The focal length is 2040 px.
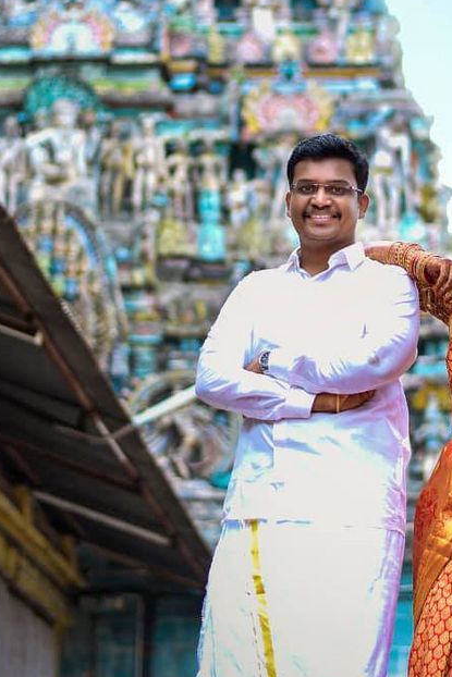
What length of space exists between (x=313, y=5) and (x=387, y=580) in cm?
2153

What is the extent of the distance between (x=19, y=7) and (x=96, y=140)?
2.23m

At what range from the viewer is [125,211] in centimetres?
2374

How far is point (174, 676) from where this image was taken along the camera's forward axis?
15826 mm

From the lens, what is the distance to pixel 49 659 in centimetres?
1443

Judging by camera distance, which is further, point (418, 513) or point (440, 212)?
point (440, 212)

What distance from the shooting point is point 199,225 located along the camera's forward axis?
23.5m

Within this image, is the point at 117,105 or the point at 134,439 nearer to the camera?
the point at 134,439

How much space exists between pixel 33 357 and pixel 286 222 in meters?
14.3

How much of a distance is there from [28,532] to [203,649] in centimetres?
856

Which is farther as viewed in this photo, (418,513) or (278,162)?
(278,162)

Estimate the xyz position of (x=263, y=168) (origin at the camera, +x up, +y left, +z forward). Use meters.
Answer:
(2.01, -0.44, 24.08)

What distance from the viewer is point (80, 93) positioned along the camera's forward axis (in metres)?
24.2

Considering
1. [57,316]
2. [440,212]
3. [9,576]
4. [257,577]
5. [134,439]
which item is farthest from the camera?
[440,212]

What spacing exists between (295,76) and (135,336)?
389 centimetres

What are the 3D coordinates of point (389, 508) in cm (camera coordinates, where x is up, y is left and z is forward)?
(-36, -35, 439)

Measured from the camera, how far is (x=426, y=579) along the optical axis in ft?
14.3

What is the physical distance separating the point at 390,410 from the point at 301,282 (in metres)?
0.36

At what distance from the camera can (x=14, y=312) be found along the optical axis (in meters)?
8.55

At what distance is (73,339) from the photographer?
877cm

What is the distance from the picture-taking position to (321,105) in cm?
2432

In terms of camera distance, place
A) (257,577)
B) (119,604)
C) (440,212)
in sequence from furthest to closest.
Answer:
(440,212), (119,604), (257,577)

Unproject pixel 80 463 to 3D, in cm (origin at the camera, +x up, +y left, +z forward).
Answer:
(-69, 81, 1141)
